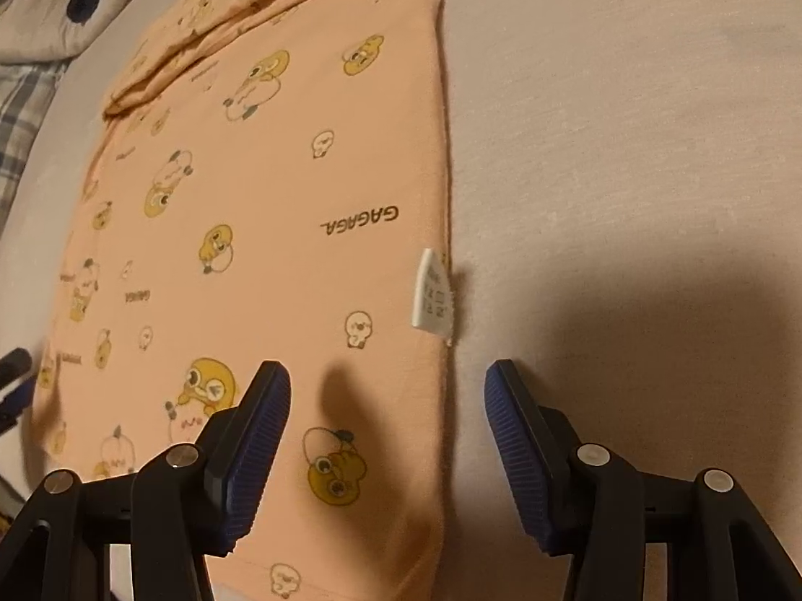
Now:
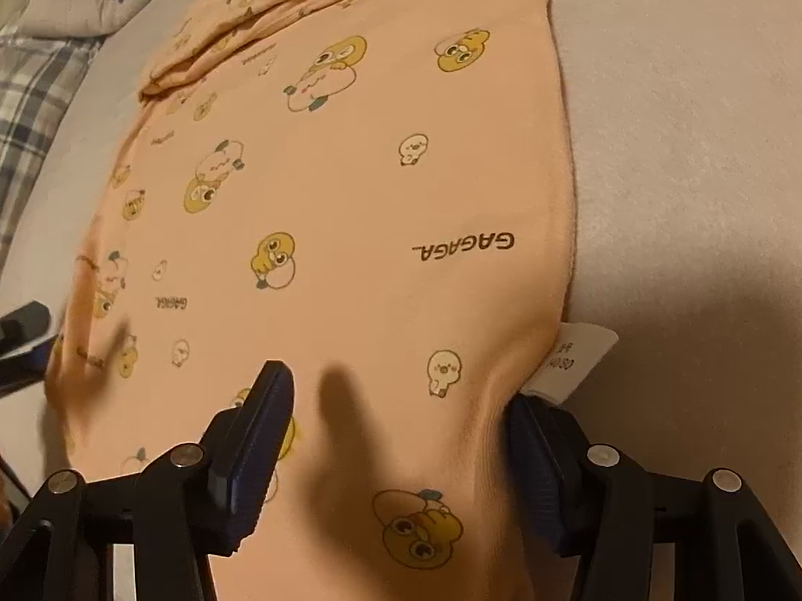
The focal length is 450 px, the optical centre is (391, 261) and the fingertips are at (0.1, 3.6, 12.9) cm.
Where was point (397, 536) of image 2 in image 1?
[319, 476]
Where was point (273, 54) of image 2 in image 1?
[215, 71]
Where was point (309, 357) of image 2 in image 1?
[248, 328]
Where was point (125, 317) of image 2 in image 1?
[99, 315]
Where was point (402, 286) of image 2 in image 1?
[316, 259]
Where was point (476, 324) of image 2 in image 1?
[373, 284]
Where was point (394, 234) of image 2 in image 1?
[308, 216]
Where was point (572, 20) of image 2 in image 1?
[457, 17]
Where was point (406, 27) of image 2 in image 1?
[321, 39]
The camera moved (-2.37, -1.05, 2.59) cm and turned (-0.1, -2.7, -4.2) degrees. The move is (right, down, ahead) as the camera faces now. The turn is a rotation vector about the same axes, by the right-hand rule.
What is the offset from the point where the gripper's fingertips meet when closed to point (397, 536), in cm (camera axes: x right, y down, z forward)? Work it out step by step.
Match in image 1: (319, 476)
Lens distortion: too large to triangulate
Depth: about 10.5 cm
Right of the camera: about 0.2 cm
Down from the camera: about 7.4 cm
Offset = (right, down, depth) - fingertips = (0.2, 7.4, 10.5) - (0.1, 3.6, 12.9) = (0.1, 3.8, -2.4) cm
Is that point where the fingertips would close? no
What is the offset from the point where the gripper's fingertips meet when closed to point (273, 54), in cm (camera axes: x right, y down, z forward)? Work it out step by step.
Match in image 1: (215, 71)
Lens distortion: too large to triangulate
Depth: about 23.9 cm
Right of the camera: about -7.0 cm
Down from the camera: about -12.2 cm
Offset = (right, down, depth) - fingertips = (-7.0, -12.2, 23.9) - (0.1, 3.6, 12.9) = (-7.1, -15.8, 11.0) cm
Is that point where the fingertips would close? no
